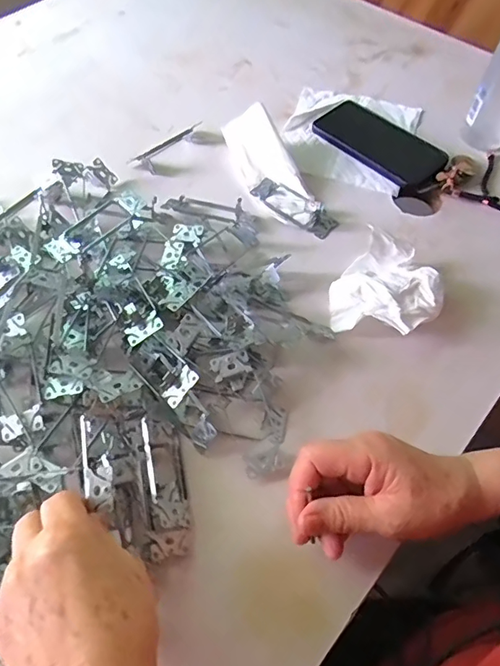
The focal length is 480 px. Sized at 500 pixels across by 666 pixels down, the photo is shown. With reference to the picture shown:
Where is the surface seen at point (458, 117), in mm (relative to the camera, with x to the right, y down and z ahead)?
(256, -265, 587)

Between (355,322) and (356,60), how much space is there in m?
0.464

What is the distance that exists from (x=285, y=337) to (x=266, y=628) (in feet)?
0.733

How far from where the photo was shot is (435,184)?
0.553m

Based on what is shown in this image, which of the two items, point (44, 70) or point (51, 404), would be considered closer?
point (51, 404)

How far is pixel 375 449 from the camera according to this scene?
0.326m

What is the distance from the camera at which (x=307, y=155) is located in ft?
1.939

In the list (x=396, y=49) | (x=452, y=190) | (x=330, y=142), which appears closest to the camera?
(x=452, y=190)

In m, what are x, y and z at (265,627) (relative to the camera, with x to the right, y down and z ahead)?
(0.011, 0.207, 0.331)

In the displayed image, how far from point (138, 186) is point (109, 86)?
7.50 inches

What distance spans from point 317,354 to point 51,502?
25.2cm

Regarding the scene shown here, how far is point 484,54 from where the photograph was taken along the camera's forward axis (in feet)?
2.128

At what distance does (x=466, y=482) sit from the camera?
325 mm

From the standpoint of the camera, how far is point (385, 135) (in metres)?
0.604

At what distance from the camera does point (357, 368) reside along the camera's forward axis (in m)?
0.441

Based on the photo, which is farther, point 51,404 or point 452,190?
point 452,190

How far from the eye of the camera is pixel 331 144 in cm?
59.8

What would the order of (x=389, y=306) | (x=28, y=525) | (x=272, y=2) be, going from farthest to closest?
(x=272, y=2), (x=389, y=306), (x=28, y=525)

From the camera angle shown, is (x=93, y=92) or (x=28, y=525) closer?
(x=28, y=525)

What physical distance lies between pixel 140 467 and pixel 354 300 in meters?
0.243

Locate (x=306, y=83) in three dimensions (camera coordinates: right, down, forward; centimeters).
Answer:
(7.9, -34.7, 66.6)

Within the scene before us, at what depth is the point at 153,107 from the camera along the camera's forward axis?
0.637 metres

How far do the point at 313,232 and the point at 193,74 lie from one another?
0.331 meters
